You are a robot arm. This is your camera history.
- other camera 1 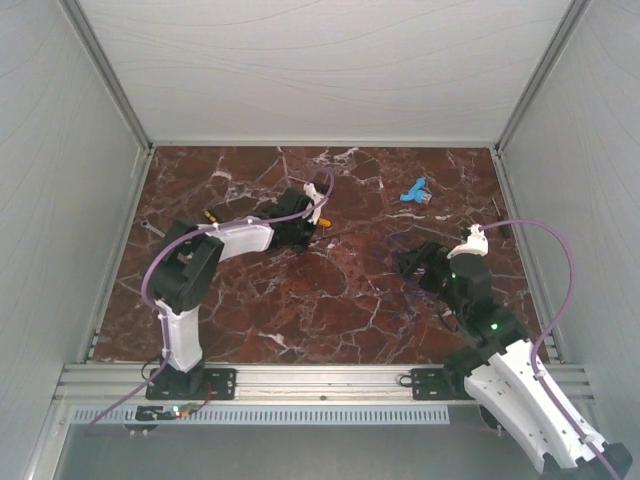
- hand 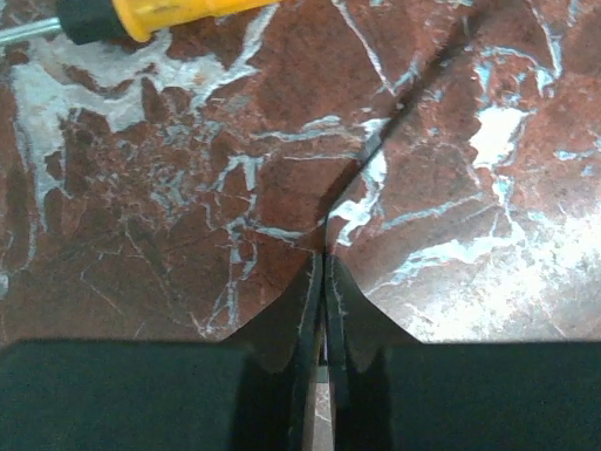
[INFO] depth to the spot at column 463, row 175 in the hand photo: 0.144 meters
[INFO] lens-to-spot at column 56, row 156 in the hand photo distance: 0.142 meters
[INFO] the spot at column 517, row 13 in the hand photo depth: 0.131 meters
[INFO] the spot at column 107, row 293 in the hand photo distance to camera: 0.154 meters
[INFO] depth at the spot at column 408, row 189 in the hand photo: 0.145 meters
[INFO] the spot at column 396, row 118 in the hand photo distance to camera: 0.139 meters
